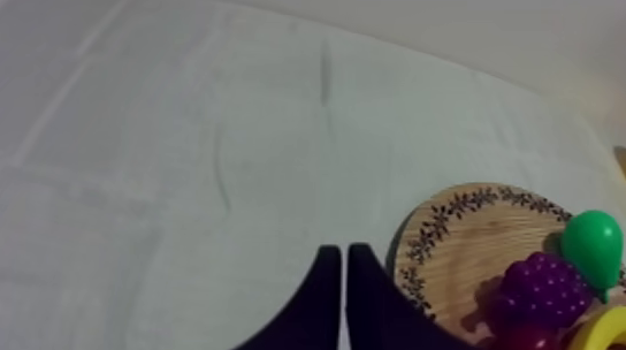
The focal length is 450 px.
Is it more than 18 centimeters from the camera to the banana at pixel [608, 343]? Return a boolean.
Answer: true
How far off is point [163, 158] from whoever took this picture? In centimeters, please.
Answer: Somewhere near 38.9 centimeters.
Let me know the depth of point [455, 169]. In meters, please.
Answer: Roughly 0.466 meters.
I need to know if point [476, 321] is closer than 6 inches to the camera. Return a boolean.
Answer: false
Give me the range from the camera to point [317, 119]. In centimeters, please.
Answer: Maybe 47.5 centimeters.
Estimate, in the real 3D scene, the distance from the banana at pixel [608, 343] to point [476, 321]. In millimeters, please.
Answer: About 115 millimeters, straight-line.
